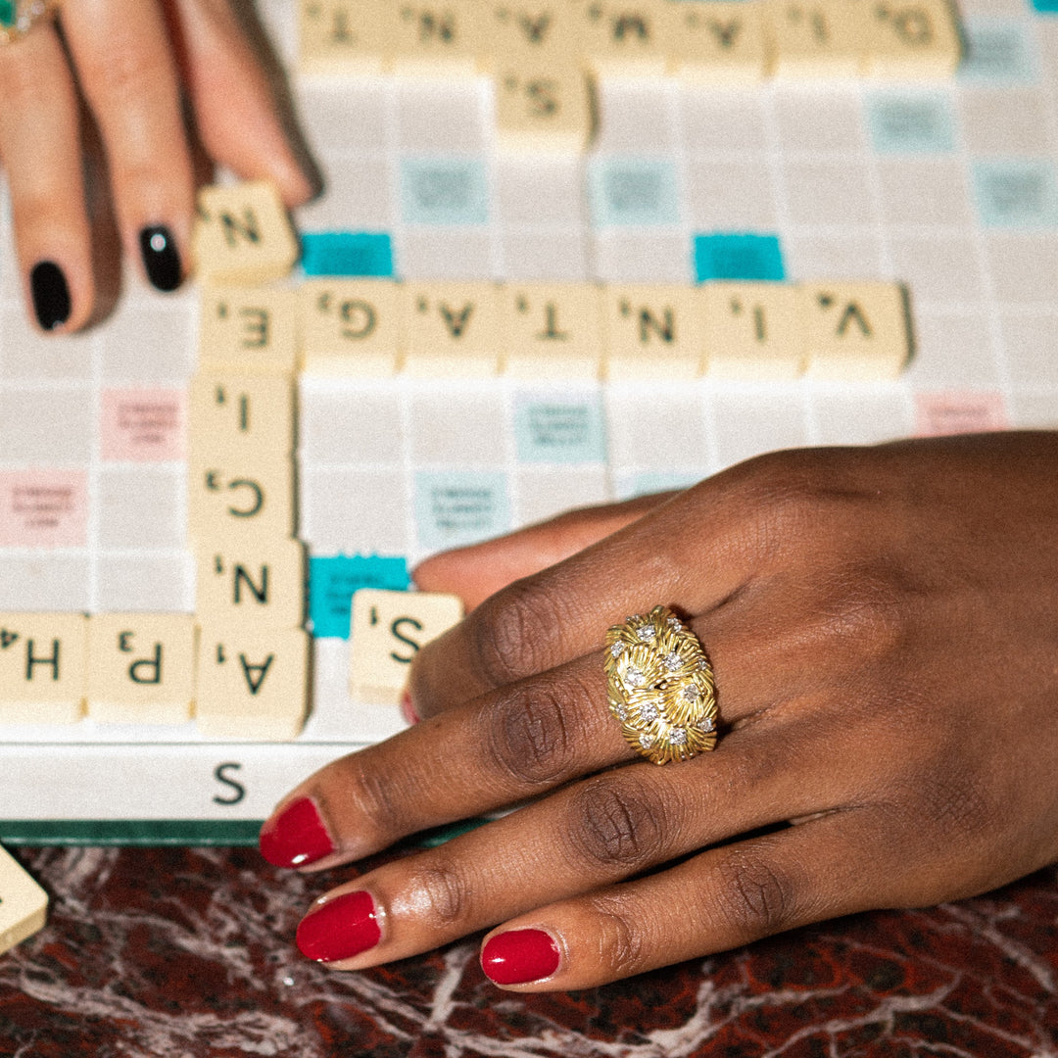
From the viewpoint of this photo, the gold ring @ x=661, y=687 is 0.286 meters away.
Between the spot at x=1037, y=559 and the spot at x=422, y=294, the more distant from the lens is the spot at x=422, y=294.
The picture puts the scrabble tile @ x=252, y=684 at a depth of 0.324 meters.
From where the picture was taken, the spot at x=936, y=761 is about 0.290 meters away.
Seen from the camera, the spot at x=316, y=751 lies at a depth of 0.326 meters.
The scrabble tile @ x=252, y=684 lies at a distance from the gold ring @ x=661, y=687 of about 0.079 meters.
Straight-line distance, the spot at x=422, y=294 to the spot at x=316, y=751: 0.097 meters.
